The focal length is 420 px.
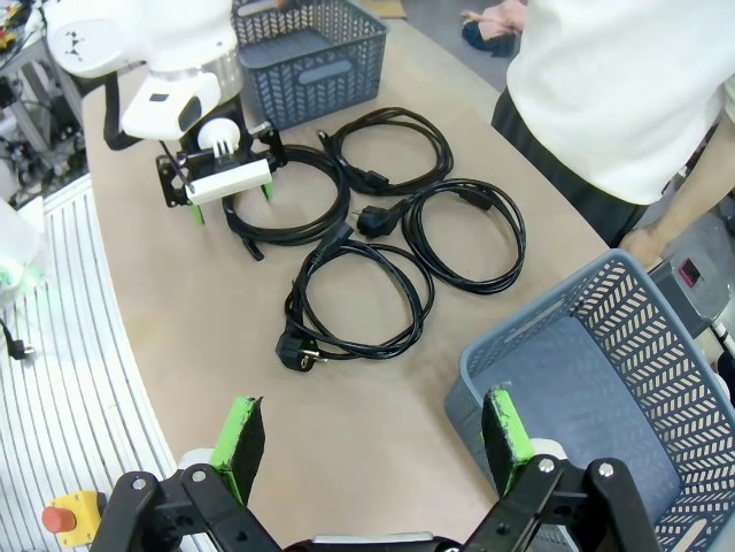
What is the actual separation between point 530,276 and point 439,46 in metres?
2.465

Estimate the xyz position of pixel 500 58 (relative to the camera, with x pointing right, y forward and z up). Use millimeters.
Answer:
(882, 2412, 1513)

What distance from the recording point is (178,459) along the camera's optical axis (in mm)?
373

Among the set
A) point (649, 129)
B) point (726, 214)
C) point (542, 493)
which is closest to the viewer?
point (542, 493)

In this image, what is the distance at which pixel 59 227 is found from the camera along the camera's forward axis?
2.217 ft

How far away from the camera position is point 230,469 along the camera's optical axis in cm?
10.1

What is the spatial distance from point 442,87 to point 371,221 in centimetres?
34.4

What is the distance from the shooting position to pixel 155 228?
50.6cm

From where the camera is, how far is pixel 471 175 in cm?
56.0

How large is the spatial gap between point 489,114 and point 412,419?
79.72 inches

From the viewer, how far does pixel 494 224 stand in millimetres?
520

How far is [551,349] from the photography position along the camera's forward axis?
43.9 cm

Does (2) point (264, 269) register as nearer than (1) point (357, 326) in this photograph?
No

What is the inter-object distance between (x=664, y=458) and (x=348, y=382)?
1.265ft

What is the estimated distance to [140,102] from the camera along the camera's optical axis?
0.998 ft

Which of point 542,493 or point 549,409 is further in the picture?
point 549,409

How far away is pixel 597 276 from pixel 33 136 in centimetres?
218.3

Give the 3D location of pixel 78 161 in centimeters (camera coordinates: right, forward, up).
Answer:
(-148.2, 170.4, 62.7)

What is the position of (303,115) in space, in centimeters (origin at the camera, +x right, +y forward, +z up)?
(-9.8, 58.9, 25.4)

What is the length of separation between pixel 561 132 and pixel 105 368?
0.782 metres

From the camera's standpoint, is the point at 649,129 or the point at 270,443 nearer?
the point at 270,443

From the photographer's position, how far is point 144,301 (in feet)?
1.498

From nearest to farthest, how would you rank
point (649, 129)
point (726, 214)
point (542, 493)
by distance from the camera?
1. point (542, 493)
2. point (649, 129)
3. point (726, 214)
